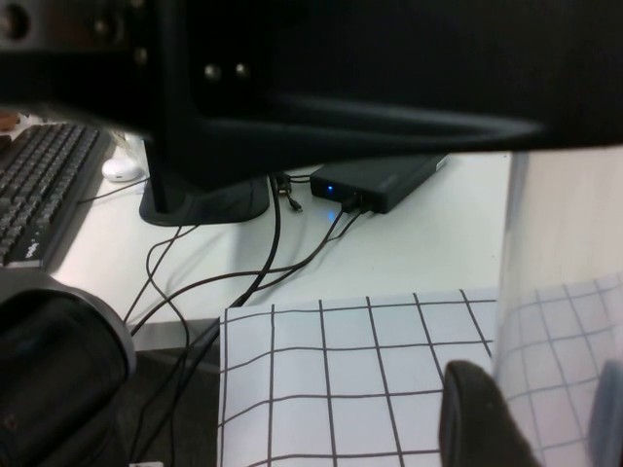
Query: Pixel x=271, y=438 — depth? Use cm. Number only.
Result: 33.8
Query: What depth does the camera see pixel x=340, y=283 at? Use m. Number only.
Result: 0.469
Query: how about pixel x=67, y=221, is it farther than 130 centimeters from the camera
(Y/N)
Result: N
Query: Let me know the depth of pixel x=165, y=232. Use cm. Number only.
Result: 55.2
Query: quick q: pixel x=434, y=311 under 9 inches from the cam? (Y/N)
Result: N
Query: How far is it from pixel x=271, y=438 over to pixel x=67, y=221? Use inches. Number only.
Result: 13.1
